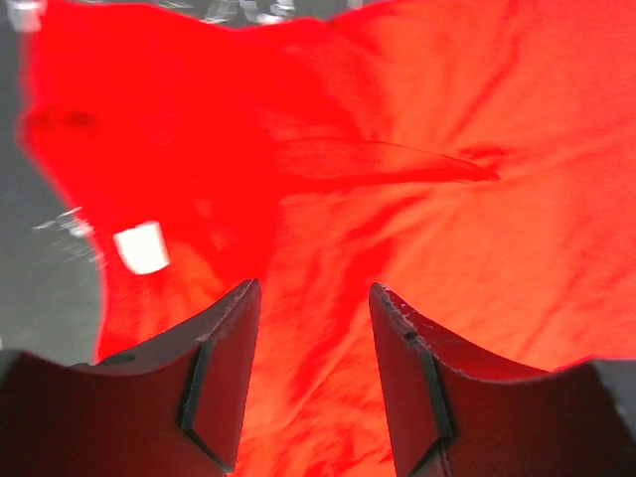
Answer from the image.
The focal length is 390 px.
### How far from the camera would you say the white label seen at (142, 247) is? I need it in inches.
8.7 inches.

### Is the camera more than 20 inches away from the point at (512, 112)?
No.

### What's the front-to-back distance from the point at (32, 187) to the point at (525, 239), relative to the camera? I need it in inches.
3.1 inches.

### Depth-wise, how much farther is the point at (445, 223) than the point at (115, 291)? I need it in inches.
1.5 inches.

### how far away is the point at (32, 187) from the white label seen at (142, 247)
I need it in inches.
2.5 inches.

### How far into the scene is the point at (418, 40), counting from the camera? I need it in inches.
9.1 inches.

